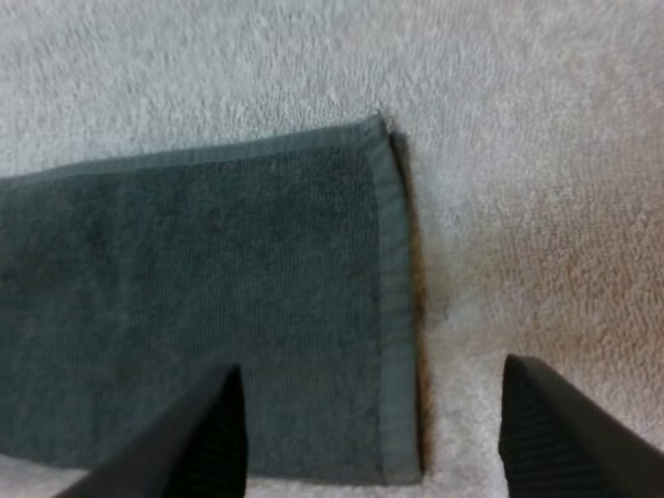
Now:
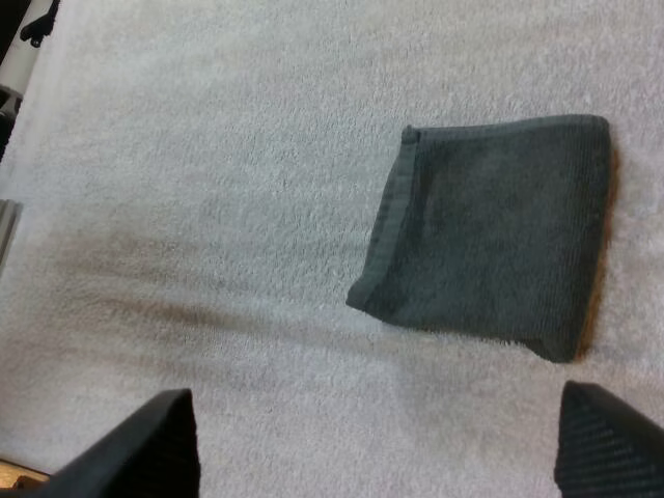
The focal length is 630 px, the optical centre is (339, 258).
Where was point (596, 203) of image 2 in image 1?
[371, 277]
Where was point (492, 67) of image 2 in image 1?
[192, 75]
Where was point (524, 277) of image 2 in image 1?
[301, 389]
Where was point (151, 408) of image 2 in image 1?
on the gripper
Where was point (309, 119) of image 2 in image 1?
out of view
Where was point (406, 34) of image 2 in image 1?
[59, 29]
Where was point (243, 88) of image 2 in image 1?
out of view
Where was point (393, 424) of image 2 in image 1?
out of view
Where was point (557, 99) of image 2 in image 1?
[291, 119]
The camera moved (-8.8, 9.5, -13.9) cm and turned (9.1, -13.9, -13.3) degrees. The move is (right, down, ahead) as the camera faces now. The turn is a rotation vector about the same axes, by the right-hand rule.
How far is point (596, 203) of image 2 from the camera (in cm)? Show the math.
In image 1: (371, 277)
Lens distortion: small
Without the rotation = (371, 277) rotated by (-9.1, 13.9, 13.3) degrees = (513, 407)
Disparity in y = 407 − 203 = 204 px
Pixels from centre = 407 − 258 = 149 px
Depth = (focal length × move down − pixels from centre × move ahead) / disparity = (630 × 9.5 − 149 × (-13.9)) / 204 = (5985 − (-2071.1)) / 204 = 8056.1 / 204 = 39.5 cm
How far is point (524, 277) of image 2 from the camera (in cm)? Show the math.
In image 1: (301, 389)
Lens distortion: small
Without the rotation = (301, 389) rotated by (-9.1, 13.9, 13.3) degrees = (413, 504)
Disparity in y = 504 − 277 = 227 px
Pixels from centre = 504 − 258 = 246 px
Depth = (focal length × move down − pixels from centre × move ahead) / disparity = (630 × 9.5 − 246 × (-13.9)) / 227 = (5985 − (-3419.4)) / 227 = 9404.4 / 227 = 41.4 cm
